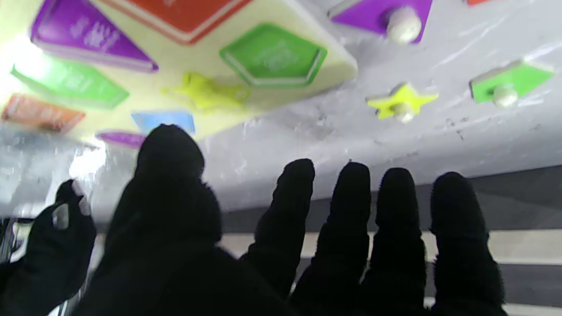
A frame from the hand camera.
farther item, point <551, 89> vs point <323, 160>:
point <323, 160>
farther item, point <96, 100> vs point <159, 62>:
point <96, 100>
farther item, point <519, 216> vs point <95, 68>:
point <519, 216>
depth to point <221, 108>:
18 centimeters
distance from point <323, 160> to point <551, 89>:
17 centimeters
